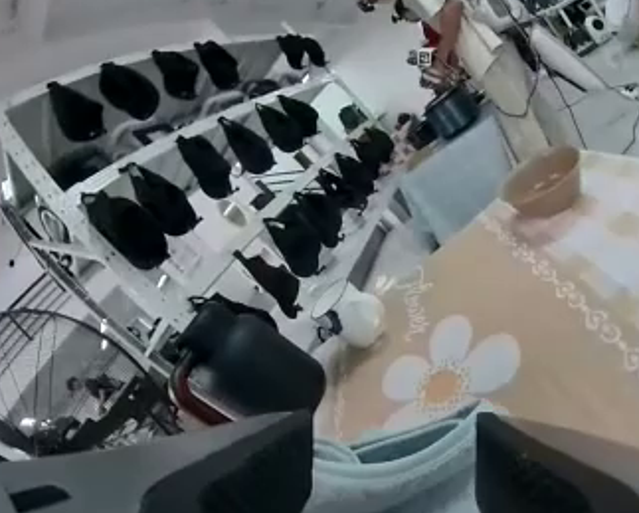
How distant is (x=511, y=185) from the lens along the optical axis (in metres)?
0.347

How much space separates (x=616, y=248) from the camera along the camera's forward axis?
19.3cm

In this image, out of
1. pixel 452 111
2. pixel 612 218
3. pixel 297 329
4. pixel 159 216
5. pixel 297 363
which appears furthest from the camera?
pixel 452 111

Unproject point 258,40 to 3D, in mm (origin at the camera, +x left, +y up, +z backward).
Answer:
(414, 1273, -1602)

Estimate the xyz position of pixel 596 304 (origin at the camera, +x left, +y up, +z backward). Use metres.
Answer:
(-0.230, -0.040, -0.181)

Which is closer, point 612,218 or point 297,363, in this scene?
point 612,218

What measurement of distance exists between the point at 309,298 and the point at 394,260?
4.076 feet

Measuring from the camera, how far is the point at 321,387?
0.439m

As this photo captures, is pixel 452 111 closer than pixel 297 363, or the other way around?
pixel 297 363

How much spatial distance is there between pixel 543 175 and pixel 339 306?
33.3cm

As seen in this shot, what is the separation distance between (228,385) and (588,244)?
46.5 centimetres

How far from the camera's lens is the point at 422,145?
176.5 cm

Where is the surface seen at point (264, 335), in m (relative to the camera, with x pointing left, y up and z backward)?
(0.082, -0.114, -0.431)

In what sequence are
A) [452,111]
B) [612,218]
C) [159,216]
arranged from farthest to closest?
[452,111] > [159,216] > [612,218]

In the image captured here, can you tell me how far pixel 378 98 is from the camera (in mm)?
4833

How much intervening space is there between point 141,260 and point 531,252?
0.885m

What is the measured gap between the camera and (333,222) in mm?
1239

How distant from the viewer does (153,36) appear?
187.3cm

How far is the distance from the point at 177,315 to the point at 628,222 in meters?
0.931

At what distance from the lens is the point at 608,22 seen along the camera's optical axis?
2067 millimetres

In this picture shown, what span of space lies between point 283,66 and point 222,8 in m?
1.261

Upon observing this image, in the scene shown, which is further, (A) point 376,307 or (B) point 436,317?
(A) point 376,307

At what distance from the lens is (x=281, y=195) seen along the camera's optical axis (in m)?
1.221
